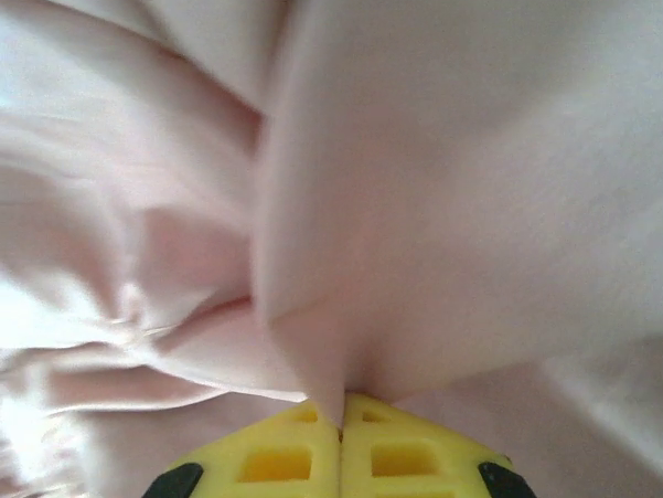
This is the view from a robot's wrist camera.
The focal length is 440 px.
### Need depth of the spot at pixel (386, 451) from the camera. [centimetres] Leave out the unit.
7.0

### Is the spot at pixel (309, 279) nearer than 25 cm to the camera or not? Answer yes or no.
Yes

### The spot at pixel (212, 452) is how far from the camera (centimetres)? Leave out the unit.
6.7

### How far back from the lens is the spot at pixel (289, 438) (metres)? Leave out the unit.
0.071

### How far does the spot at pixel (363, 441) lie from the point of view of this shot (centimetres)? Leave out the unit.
7.0

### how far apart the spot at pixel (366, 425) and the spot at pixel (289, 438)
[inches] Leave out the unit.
0.5

